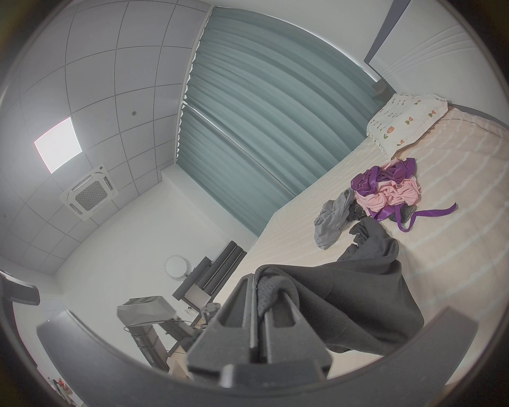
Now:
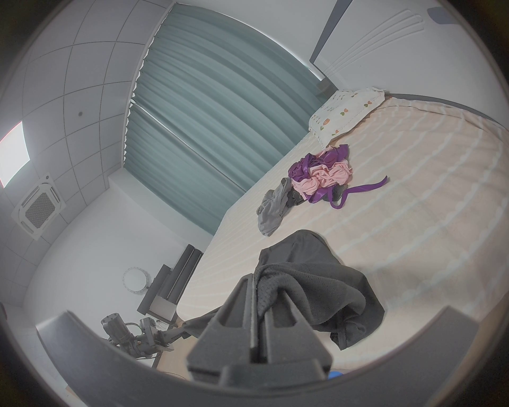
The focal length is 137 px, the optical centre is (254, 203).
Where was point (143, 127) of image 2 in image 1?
[196, 127]
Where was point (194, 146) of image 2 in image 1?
[245, 147]
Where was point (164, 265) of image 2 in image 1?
[205, 257]
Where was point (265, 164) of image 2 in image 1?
[319, 168]
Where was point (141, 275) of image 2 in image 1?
[182, 263]
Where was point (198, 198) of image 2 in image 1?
[246, 198]
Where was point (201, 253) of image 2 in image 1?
[243, 251]
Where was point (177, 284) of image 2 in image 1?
[215, 277]
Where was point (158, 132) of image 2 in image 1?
[211, 132]
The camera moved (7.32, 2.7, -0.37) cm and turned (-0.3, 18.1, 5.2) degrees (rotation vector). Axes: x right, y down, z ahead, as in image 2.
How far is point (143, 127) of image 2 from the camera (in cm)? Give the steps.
Same point in image 1: (196, 127)
Lens distortion: too large to triangulate
Estimated depth ≈ 173.5 cm
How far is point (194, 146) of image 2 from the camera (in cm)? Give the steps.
Same point in image 1: (245, 147)
Lens distortion: too large to triangulate
Estimated depth ≈ 182.0 cm
